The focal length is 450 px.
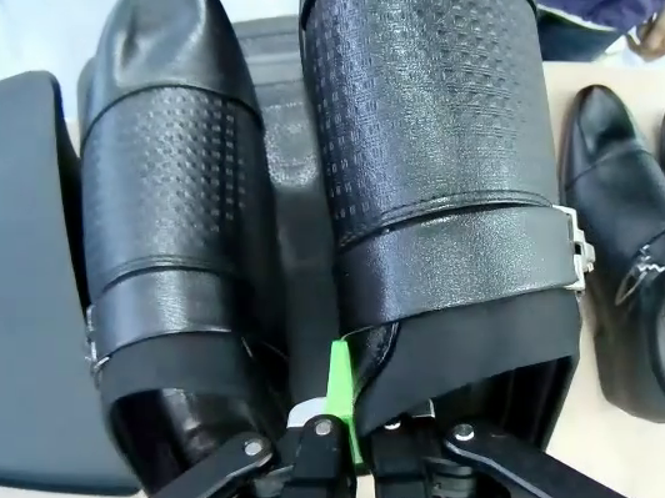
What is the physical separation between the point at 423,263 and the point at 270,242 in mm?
84

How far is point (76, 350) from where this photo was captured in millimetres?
217

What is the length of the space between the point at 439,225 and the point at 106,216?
111mm

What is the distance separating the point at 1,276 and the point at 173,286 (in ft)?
0.497

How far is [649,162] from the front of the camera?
0.283m

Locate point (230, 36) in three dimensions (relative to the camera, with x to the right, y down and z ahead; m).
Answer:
(-0.044, -0.089, 0.175)

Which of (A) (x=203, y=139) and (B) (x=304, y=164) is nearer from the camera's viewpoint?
(A) (x=203, y=139)

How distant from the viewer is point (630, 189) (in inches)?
11.02

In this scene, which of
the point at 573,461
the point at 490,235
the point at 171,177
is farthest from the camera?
the point at 573,461

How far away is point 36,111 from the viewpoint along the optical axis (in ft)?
0.635

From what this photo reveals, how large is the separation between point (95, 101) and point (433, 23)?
0.136 m

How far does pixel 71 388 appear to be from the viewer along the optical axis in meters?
0.220

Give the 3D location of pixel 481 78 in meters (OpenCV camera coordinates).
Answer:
(0.036, -0.042, 0.101)

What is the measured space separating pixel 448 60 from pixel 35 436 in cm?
29.2

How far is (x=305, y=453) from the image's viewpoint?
3.84 inches

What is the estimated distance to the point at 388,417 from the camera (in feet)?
0.332

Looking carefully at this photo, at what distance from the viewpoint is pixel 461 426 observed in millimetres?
101

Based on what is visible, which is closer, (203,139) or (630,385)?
(203,139)

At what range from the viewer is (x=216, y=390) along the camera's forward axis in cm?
12.6

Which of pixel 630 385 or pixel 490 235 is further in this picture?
pixel 630 385

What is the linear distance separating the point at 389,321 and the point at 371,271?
12mm

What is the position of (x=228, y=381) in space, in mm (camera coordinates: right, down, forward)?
(-31, 39, 128)

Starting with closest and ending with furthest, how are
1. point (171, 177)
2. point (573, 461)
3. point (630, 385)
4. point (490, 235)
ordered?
point (490, 235) < point (171, 177) < point (630, 385) < point (573, 461)
